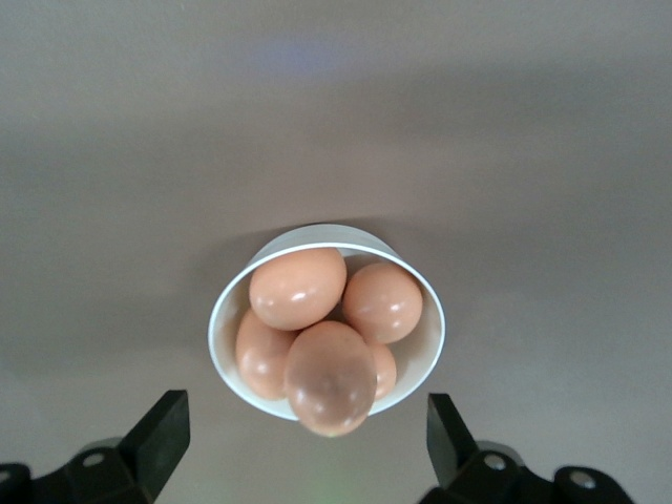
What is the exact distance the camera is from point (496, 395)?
0.302 m

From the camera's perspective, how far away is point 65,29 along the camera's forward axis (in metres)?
0.172

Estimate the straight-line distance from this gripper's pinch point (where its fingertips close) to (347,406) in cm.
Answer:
1.8

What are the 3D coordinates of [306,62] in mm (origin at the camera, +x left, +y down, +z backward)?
(15, -87, -184)

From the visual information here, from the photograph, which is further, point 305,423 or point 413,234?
point 413,234

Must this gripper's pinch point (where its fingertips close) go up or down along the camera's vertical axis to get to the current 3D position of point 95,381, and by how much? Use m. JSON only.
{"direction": "down", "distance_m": 0.027}

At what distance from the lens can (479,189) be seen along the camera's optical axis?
0.220 m

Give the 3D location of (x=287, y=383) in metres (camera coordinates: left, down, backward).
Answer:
(0.023, 0.059, -0.184)

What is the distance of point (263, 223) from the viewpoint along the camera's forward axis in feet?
0.729

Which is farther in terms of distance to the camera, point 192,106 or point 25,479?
point 192,106

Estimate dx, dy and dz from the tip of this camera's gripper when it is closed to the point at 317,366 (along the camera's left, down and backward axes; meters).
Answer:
(-0.002, -0.010, -0.015)

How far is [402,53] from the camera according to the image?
18.4 cm

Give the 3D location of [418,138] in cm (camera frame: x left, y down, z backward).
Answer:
(-4.0, -5.8, -20.4)

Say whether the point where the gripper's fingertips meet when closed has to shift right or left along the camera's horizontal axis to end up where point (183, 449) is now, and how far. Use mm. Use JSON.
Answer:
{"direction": "left", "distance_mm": 45}

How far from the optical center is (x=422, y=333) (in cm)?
22.5

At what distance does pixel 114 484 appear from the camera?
9.6cm

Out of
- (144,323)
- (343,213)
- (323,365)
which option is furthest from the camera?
(144,323)

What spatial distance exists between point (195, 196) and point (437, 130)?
0.421 ft

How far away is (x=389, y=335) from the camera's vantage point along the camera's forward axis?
0.205 m

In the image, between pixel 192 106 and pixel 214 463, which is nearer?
pixel 192 106

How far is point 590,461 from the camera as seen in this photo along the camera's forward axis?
352 mm

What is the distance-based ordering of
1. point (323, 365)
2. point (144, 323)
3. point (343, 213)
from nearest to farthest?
point (323, 365) < point (343, 213) < point (144, 323)

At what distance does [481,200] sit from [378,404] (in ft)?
0.428

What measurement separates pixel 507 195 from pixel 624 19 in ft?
0.302

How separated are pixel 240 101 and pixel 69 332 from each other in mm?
181

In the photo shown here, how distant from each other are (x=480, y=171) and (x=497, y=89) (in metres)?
0.041

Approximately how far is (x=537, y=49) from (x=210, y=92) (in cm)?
15.3
